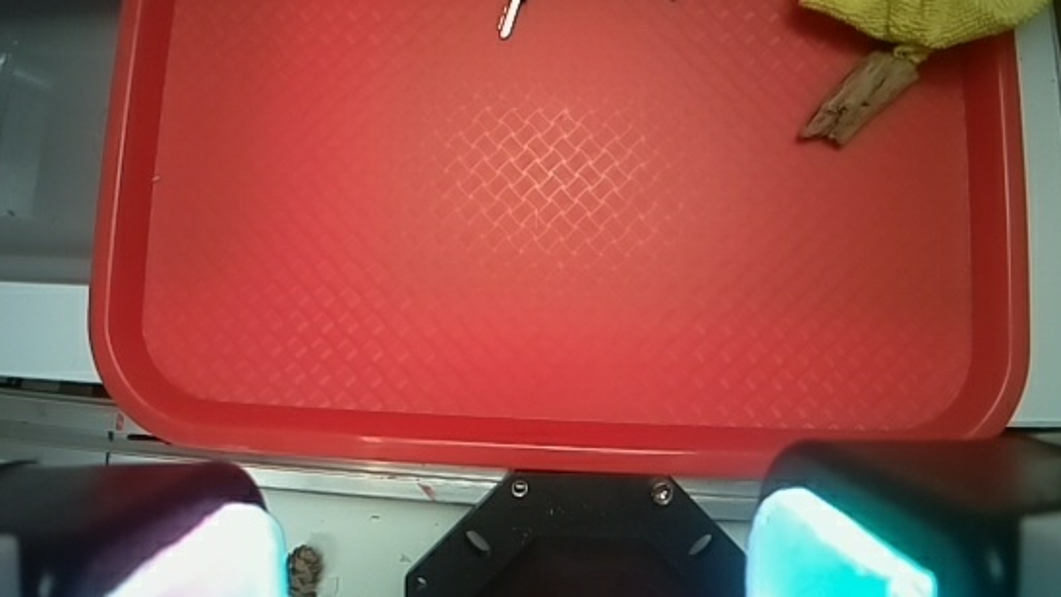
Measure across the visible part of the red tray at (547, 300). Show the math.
Actual size ~ 40.9 cm
Opposite edges: (111, 121), (1021, 153)
Size in the image = sqrt((1021 - 111)**2 + (153 - 121)**2) = 911 px
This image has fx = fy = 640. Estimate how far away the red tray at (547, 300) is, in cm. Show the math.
Depth = focal length * actual size / size in the image = 640 * 40.9 / 911 = 28.7 cm
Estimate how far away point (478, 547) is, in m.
0.26
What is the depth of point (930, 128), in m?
0.28
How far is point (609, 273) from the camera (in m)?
0.28
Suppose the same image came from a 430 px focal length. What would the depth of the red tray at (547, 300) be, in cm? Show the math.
Depth = focal length * actual size / size in the image = 430 * 40.9 / 911 = 19.3 cm
